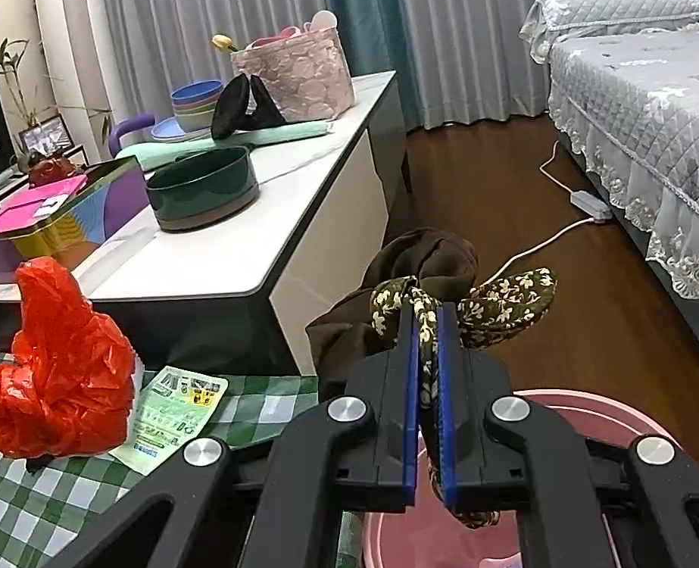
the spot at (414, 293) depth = 0.13 m
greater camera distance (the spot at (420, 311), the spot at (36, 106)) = the spot at (36, 106)
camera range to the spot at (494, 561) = 0.48 m
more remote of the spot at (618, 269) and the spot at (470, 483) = the spot at (618, 269)
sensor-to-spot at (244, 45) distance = 2.02 m
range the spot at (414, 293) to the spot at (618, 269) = 0.95 m
